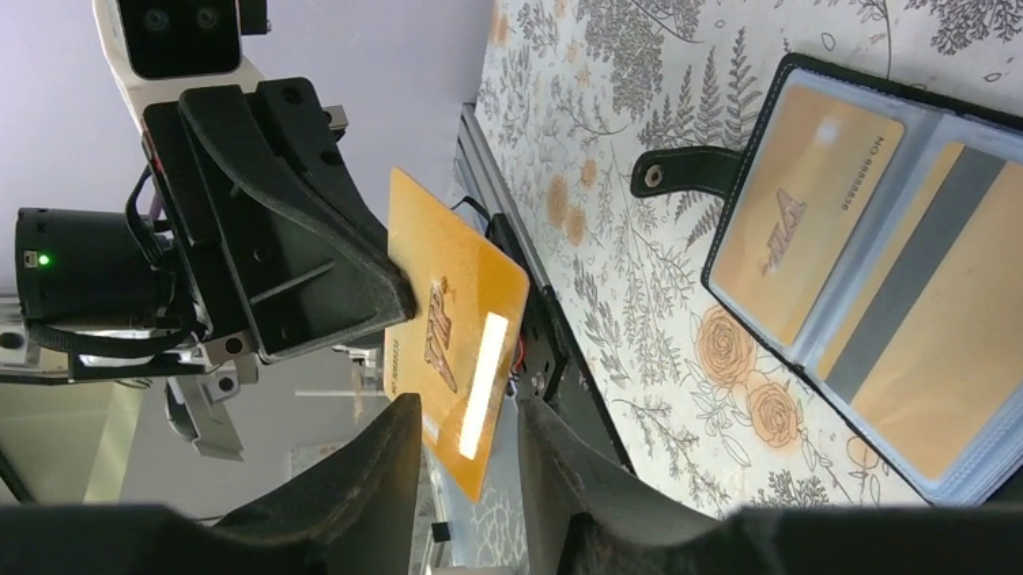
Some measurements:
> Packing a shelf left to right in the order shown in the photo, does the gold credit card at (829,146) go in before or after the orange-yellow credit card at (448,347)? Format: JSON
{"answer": "after"}
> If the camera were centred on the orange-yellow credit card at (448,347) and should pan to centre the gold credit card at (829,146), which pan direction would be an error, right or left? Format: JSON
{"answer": "left"}
